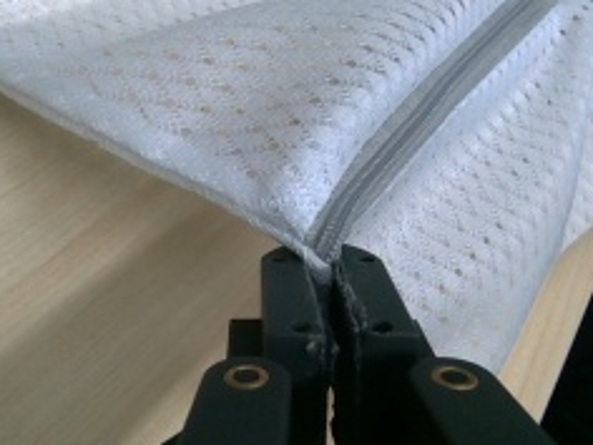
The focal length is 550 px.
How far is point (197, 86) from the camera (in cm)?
13.0
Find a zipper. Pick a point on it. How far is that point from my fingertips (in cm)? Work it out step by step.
Where the fingertips would meet: pixel (315, 293), depth ≈ 11.4 cm
Zipper: pixel (410, 124), depth ≈ 15.6 cm
Forward = object depth - fingertip depth = 15.6 - 11.4 = 4.2 cm
Right of the fingertips ≈ 3.1 cm
Down from the fingertips ≈ -4.5 cm
Total distance = √(forward² + right² + down²) = √(4.2² + 3.1² + (-4.5)²) = 6.9 cm
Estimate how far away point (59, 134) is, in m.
0.14
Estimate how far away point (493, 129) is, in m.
0.18
